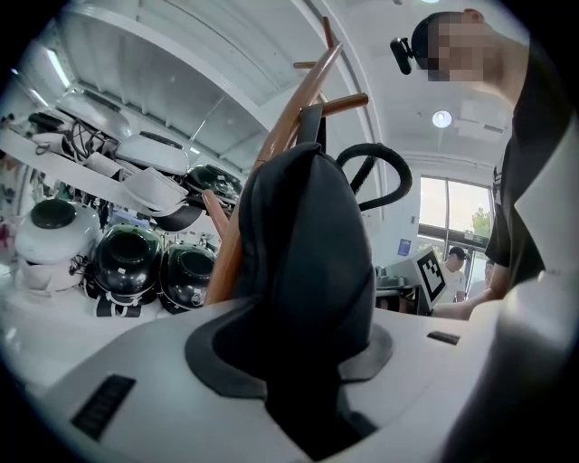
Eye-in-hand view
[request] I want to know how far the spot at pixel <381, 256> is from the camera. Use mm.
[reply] About 3464mm.
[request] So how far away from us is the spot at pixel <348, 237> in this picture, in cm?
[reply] About 7.4cm.
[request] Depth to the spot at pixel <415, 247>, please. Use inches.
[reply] About 117.6in.
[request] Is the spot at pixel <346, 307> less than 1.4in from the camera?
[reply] No.
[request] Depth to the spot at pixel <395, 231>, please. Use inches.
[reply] About 132.5in.
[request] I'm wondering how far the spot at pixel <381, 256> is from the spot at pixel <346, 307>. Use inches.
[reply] About 170.6in.
